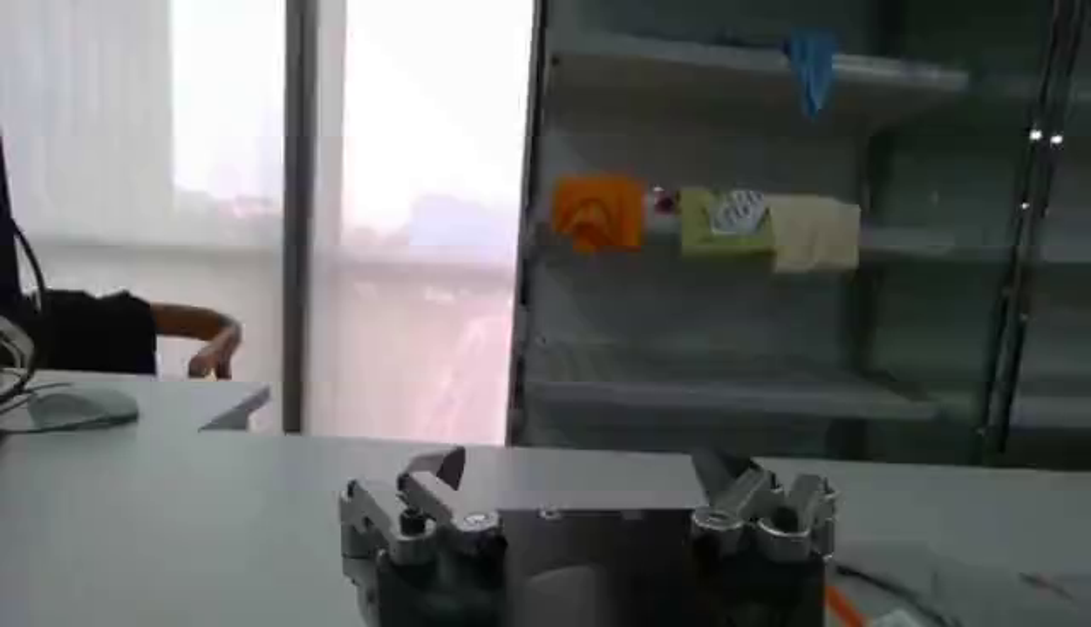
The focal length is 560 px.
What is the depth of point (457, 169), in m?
1.675
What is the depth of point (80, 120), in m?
1.675
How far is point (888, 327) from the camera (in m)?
1.500
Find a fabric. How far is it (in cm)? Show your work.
Location: (815, 220)
Edges: (813, 196), (813, 270)
Span in pixels = 270 - 196 = 74 px
Real span ≈ 15.4 cm
Depth = focal length * real span / span in pixels = 560 * 15.4 / 74 = 116.5 cm
